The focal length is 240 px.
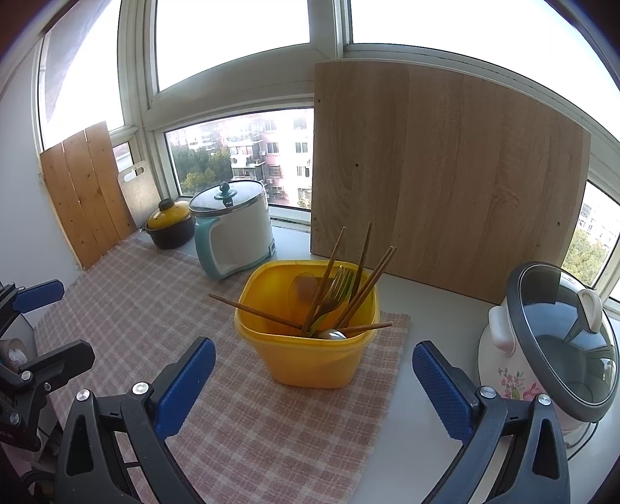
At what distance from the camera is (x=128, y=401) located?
5.4cm

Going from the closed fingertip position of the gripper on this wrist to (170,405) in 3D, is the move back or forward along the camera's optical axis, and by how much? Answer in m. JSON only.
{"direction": "back", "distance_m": 0.065}

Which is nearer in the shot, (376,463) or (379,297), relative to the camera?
(376,463)

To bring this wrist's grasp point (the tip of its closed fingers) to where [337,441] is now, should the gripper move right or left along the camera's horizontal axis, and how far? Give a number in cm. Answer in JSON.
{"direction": "right", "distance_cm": 3.0}

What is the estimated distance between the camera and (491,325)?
222 millimetres

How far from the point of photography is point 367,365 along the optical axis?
0.322 metres

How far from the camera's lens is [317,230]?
50.5cm

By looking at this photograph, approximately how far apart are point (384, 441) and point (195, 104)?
2.729 feet

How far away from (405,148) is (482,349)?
34.6cm

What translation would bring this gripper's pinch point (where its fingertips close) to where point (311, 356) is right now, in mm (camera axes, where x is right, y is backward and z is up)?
(-2, -92, -48)

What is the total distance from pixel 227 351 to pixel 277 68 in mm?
558

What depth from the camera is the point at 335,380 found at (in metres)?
0.273

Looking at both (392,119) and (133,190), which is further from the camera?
(133,190)

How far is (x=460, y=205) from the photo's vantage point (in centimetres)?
34.6

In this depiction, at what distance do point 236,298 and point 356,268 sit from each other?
0.852 feet

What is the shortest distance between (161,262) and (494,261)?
76.7 cm

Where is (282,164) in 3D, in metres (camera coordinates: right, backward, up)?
(-0.080, -0.598, 0.283)

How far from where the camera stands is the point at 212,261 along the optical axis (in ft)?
1.363

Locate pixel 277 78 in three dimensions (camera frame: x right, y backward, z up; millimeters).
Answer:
(-74, -380, 404)

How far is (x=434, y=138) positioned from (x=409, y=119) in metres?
0.053

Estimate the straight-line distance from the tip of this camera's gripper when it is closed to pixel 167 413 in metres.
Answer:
0.087

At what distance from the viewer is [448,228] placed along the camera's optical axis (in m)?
0.376

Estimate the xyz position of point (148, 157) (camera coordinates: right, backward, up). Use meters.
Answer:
(-0.623, -0.674, 0.426)

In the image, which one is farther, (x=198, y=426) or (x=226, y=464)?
(x=198, y=426)

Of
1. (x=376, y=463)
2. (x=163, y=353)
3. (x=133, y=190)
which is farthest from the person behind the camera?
(x=133, y=190)

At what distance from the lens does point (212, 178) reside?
0.728 m

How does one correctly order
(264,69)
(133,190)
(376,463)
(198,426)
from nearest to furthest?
(376,463), (198,426), (264,69), (133,190)
